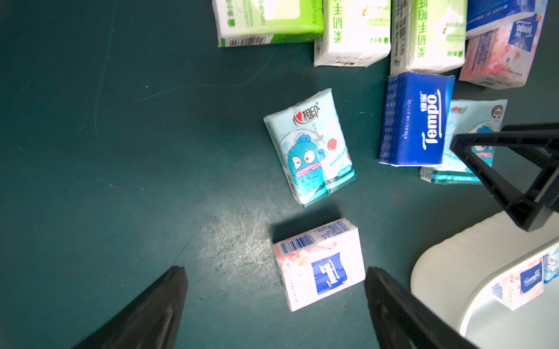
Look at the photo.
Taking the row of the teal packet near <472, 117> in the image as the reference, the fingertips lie below it.
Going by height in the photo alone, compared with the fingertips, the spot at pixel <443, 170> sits higher.
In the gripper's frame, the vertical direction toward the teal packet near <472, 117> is up.
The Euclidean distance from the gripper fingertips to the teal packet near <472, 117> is 22 centimeters.
